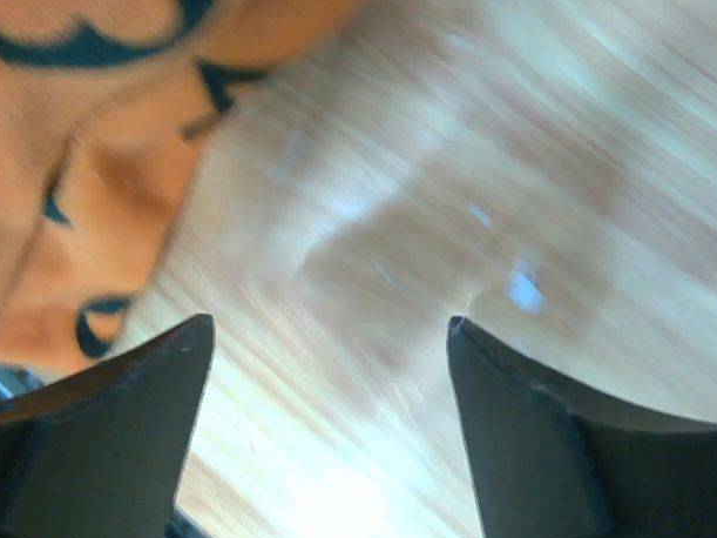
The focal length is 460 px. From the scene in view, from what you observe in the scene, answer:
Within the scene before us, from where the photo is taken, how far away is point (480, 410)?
11.7cm

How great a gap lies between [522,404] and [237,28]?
11.0cm

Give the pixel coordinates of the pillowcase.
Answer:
(83,166)

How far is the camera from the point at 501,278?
0.147m

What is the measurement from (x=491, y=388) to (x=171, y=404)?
0.080 metres

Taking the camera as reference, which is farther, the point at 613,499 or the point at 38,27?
the point at 38,27

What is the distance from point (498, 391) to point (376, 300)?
69mm

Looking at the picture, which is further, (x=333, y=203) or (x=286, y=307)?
(x=286, y=307)

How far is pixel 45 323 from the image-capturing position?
198 mm

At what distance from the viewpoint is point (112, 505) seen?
0.285 feet

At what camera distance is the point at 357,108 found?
0.146m

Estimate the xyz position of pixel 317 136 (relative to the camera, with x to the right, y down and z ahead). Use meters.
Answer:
(-0.014, -0.045, 0.154)

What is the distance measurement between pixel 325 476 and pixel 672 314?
150mm

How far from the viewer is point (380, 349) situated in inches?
6.76

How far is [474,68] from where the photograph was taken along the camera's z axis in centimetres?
13.0

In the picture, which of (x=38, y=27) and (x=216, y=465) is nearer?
(x=38, y=27)

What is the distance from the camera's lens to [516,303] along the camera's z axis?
0.148m

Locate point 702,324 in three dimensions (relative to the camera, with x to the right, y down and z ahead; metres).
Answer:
(0.098, 0.016, 0.130)
